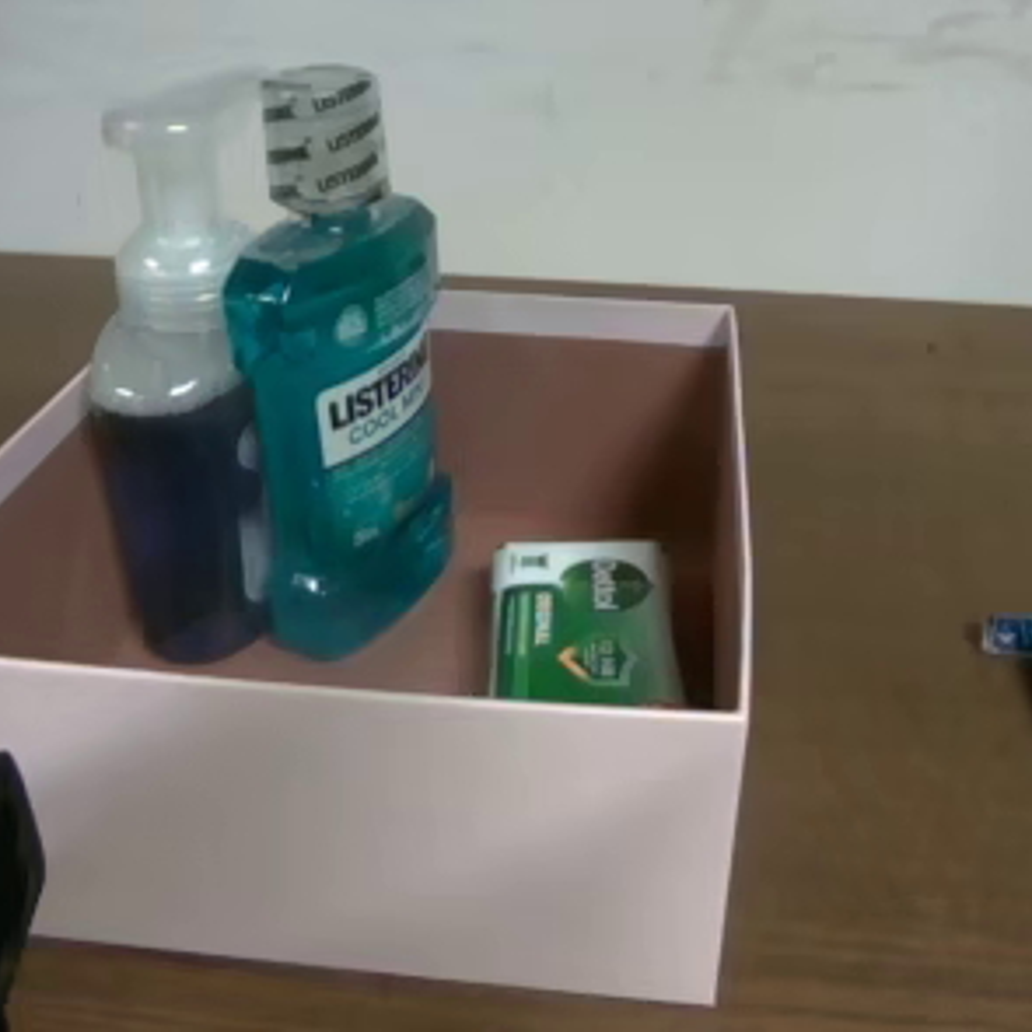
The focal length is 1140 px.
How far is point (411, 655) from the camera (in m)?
0.36
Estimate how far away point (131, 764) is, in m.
0.23
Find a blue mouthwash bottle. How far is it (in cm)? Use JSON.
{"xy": [330, 292], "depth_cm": 30.0}
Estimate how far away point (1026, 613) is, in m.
0.39
